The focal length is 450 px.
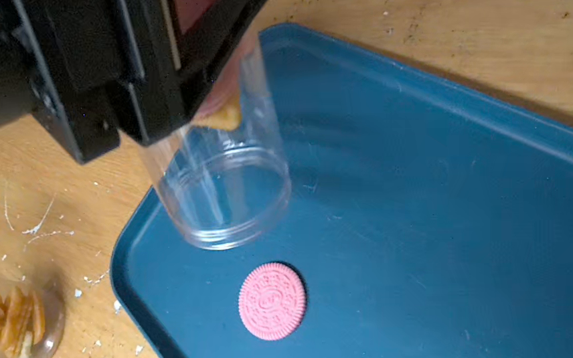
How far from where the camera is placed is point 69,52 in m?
0.117

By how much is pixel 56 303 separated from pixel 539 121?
34.7 centimetres

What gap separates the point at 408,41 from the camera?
11.79 inches

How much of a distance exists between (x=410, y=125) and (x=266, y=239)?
4.01 inches

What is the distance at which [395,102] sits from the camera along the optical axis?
0.285 meters

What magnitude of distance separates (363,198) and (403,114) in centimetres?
5.0

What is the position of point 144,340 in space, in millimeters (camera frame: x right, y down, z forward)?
(-101, 108, 299)

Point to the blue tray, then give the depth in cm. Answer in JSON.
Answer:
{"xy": [523, 286], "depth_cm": 22.3}

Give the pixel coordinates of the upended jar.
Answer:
[221,183]

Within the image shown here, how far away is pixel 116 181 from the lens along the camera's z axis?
36.9 centimetres

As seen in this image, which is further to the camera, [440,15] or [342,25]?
[342,25]

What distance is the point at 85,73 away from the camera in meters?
0.121

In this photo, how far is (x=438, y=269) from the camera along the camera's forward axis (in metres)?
0.239

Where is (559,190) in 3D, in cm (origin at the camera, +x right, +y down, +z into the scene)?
(12.0, 0.7, 23.3)

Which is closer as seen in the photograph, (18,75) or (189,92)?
(18,75)

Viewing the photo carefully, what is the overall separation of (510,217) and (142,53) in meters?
0.189

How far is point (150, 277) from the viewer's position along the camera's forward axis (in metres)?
0.312

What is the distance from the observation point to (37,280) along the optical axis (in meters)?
0.369

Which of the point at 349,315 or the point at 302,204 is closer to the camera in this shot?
the point at 349,315
